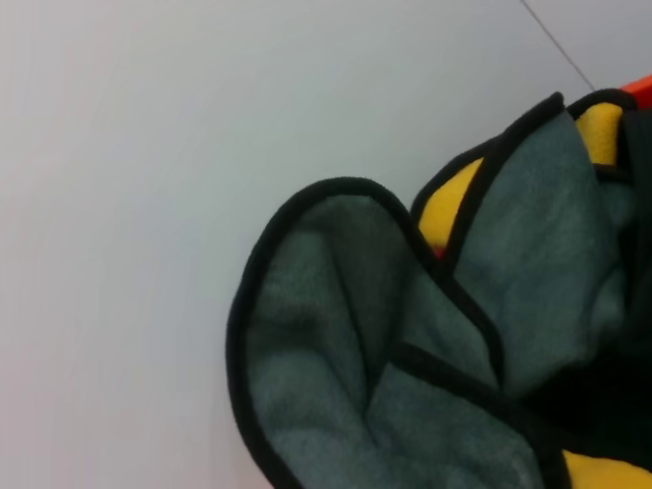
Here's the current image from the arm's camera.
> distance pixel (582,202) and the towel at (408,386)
102 millimeters.
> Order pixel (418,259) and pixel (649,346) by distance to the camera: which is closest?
Pixel (649,346).
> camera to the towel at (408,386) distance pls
250 millimeters.
